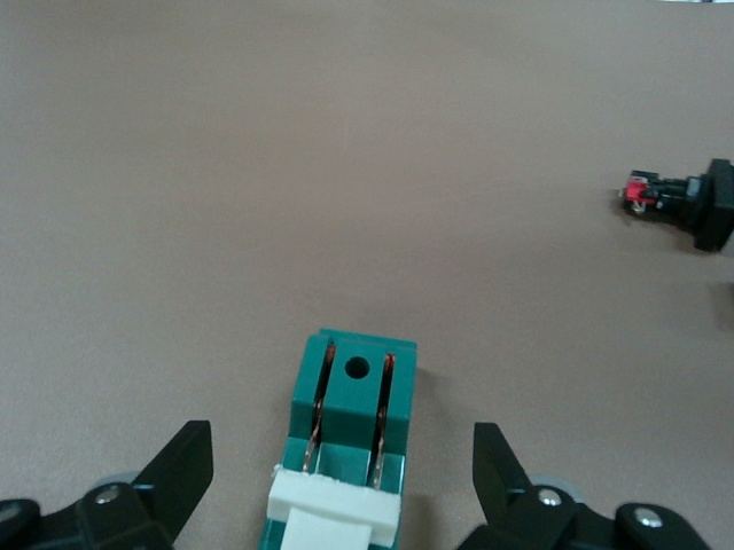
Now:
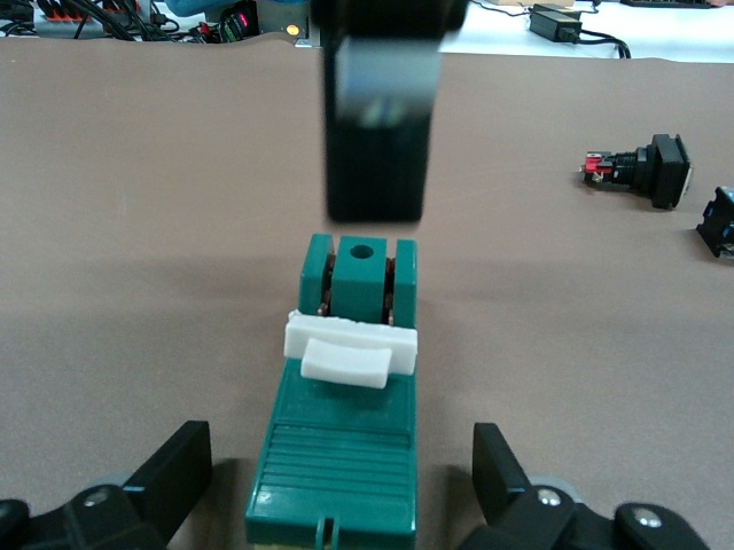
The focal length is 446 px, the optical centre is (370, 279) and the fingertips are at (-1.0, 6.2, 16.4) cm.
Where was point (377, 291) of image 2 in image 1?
[369, 422]
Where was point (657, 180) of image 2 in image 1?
[705, 219]
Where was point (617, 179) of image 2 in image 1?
[660, 209]
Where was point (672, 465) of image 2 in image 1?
out of view
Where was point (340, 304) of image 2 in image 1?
[331, 431]
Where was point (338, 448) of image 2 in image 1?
out of view
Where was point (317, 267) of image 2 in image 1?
[309, 389]
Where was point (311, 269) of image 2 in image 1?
[303, 393]
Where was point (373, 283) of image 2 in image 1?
[365, 415]
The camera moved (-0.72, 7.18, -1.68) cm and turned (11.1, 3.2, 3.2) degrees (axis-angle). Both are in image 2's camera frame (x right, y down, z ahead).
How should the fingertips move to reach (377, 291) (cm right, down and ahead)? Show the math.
Same point in image 1: (369, 422)
Lens distortion: small
Corrected for the turn = (369, 422) rotated by (-11.1, -3.2, -3.2) degrees = (354, 526)
Disparity in y = 526 - 291 = 235 px
Pixels from centre = 526 - 279 = 247 px
Depth = (focal length * move down - pixels from centre * move ahead) / disparity = (446 * 7.18 - 247 * (-1.68)) / 235 = (3202.28 - (-414.96)) / 235 = 3617.24 / 235 = 15.4 cm
Right of the camera = (x - centre x) * depth / focal length = (377 - 370) * 15.4 / 446 = 0.2 cm
Down from the camera = (y - centre y) * depth / focal length = (291 - 279) * 15.4 / 446 = 0.4 cm
Offset = (right, down, depth) - fingertips = (0.2, 0.4, 15.4) - (-1.0, 6.2, 16.4) = (1.2, -5.8, -1.0) cm
If I closed now, would that point be between the fingertips? no
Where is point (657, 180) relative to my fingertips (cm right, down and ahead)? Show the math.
Same point in image 1: (705, 219)
Lens distortion: small
Corrected for the turn = (705, 219) rotated by (-11.1, -3.2, -3.2) degrees = (663, 289)
Disparity in y = 289 - 180 = 109 px
Pixels from centre = 289 - 279 = 10 px
Depth = (focal length * move down - pixels from centre * move ahead) / disparity = (446 * 7.18 - 10 * (-1.68)) / 109 = (3202.28 - (-16.8)) / 109 = 3219.08 / 109 = 29.5 cm
Right of the camera ≈ 19.2 cm
Down from the camera ≈ -6.7 cm
Offset = (right, down, depth) - fingertips = (19.2, -6.7, 29.5) - (-1.0, 6.2, 16.4) = (20.2, -12.9, 13.1) cm
If I closed now, would that point be between the fingertips? no
